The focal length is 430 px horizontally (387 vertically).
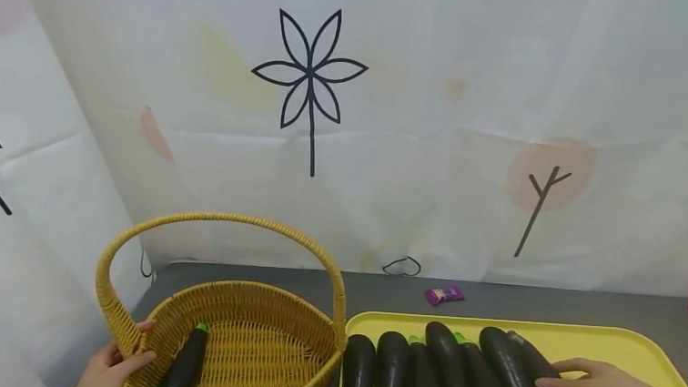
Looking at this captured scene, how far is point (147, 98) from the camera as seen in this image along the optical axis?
0.557 m

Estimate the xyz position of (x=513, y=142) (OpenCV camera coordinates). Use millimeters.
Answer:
(216, -70, 572)

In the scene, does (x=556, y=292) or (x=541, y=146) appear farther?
(x=556, y=292)

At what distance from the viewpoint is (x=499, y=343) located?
21.97 inches

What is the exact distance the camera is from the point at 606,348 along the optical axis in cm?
56.1

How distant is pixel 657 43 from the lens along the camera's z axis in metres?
0.516

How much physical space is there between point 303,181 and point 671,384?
1.810 ft

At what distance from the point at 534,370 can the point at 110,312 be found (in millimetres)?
506

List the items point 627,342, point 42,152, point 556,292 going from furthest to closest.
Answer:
1. point 556,292
2. point 627,342
3. point 42,152

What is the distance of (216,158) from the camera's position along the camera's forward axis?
0.576 meters

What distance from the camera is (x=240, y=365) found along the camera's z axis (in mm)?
540

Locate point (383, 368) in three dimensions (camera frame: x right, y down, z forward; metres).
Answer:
(0.050, 0.242, 0.510)

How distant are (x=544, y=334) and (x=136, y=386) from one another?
1.741 ft

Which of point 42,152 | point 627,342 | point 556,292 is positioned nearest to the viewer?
point 42,152

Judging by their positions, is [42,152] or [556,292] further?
[556,292]

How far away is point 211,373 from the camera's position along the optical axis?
0.525m

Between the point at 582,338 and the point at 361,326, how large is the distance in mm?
301

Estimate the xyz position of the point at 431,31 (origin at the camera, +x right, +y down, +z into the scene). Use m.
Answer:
(0.098, -0.201, 0.520)

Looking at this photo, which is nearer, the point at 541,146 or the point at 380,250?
the point at 541,146

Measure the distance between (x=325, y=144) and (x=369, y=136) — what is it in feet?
0.194

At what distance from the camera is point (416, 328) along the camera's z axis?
585mm

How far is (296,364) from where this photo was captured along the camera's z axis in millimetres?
545

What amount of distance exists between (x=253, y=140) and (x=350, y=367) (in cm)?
34.6
